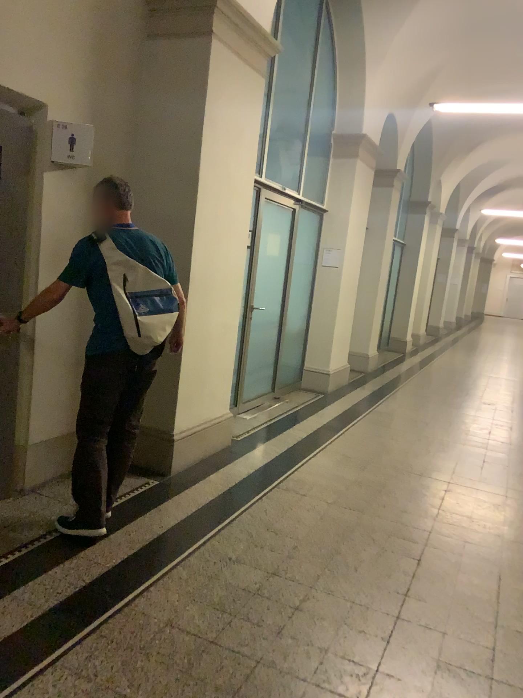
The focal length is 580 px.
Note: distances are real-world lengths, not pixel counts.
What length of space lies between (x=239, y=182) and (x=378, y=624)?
2985mm

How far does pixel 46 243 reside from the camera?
10.6ft

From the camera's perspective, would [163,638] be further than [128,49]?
No

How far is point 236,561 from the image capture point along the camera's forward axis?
2836 millimetres

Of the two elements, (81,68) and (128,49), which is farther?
(128,49)

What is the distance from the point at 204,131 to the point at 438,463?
3.09m

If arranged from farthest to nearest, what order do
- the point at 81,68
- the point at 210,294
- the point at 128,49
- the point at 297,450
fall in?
1. the point at 297,450
2. the point at 210,294
3. the point at 128,49
4. the point at 81,68

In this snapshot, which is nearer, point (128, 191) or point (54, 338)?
point (54, 338)

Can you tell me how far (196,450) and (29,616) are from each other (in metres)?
2.18

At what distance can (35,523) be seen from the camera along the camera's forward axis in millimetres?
2971

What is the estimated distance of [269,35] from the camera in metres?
4.04

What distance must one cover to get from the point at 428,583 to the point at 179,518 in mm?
1341

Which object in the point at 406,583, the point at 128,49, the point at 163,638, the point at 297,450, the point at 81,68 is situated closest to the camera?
the point at 163,638

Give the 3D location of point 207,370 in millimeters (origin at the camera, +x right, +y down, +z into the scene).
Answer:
(-392, 216, 4242)

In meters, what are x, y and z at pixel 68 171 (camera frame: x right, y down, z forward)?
(-1.09, -0.96, 3.28)

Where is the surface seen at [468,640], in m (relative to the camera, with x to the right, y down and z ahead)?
(0.87, 1.25, 2.42)

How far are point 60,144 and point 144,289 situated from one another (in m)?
1.00

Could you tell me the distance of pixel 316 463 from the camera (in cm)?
439

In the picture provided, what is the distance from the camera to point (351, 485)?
4023 millimetres

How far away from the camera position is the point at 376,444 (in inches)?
196

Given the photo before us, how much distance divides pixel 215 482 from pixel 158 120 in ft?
7.83

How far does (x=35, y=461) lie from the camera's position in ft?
11.3

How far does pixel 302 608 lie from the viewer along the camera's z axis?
2.51 meters
